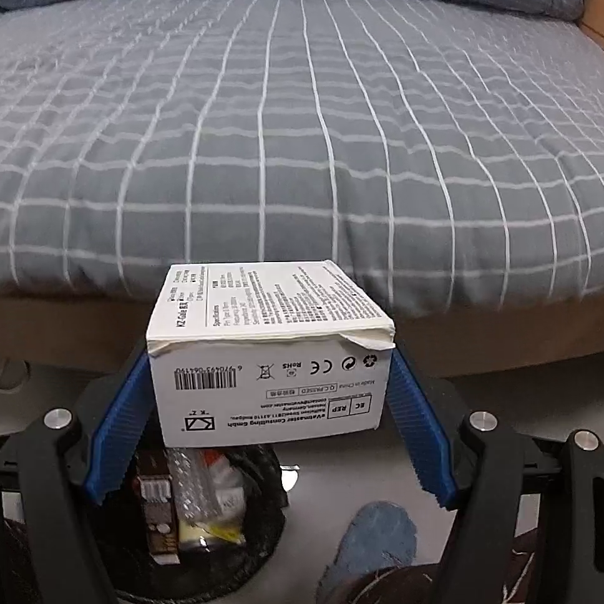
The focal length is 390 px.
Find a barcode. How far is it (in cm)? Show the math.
Pixel: (194, 376)
Opposite edges: (174, 379), (236, 377)
Size in pixels = √((236 − 174)² + (379 − 377)²) = 62 px
Actual size ≈ 1.6 cm
Distance = focal length × actual size / size in pixels = 390 × 1.6 / 62 = 10.1 cm
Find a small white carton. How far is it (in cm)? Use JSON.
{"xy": [259, 351], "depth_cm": 9.6}
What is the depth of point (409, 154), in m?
0.29
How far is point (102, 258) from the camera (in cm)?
24.9
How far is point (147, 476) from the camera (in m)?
0.43
